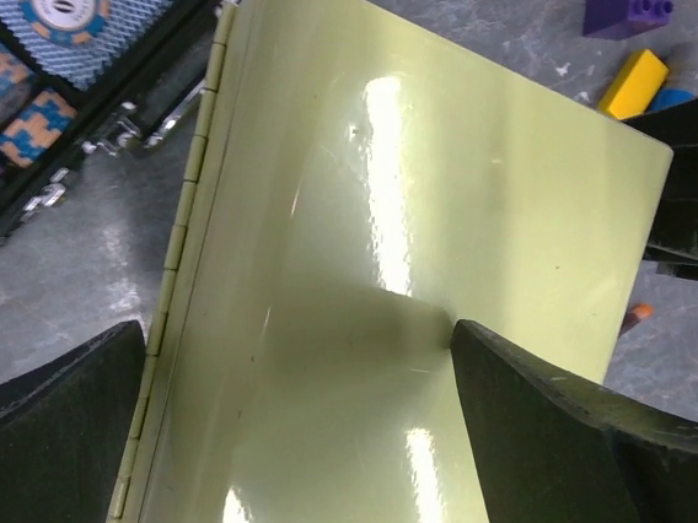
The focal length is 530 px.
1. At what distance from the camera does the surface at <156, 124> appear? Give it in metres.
0.293
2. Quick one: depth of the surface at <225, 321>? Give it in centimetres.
13.0
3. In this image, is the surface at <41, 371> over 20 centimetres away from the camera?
no
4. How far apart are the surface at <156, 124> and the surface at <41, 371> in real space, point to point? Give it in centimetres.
22.2
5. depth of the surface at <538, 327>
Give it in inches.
6.7
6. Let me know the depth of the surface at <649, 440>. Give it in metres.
0.072
